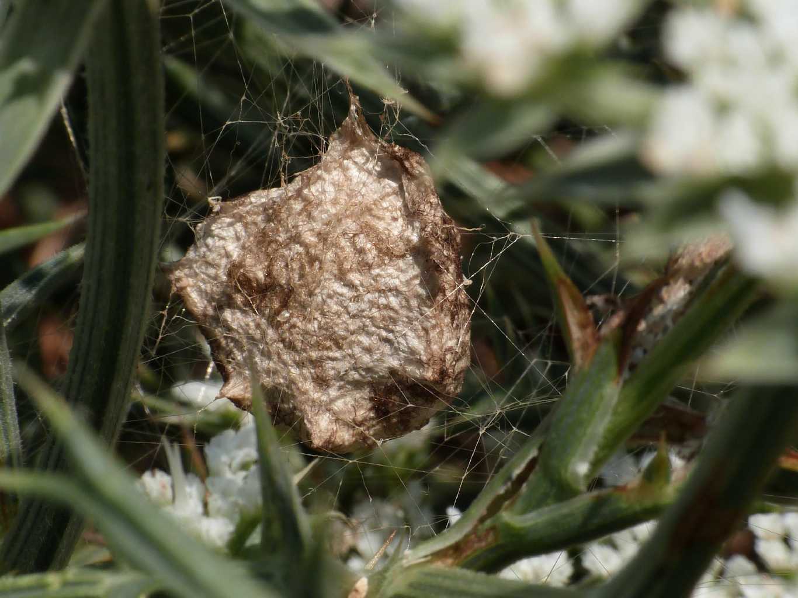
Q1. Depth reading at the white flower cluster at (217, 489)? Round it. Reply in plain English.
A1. It's roughly 9 centimeters from the lens.

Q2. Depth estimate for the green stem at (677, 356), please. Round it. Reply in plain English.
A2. I'd say 6 centimeters.

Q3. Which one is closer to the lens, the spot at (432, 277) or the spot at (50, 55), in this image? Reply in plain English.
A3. the spot at (50, 55)

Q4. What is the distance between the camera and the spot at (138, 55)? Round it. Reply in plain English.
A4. Depth: 6 centimeters.

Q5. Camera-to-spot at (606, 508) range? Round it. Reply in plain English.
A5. I'd estimate 7 centimeters.

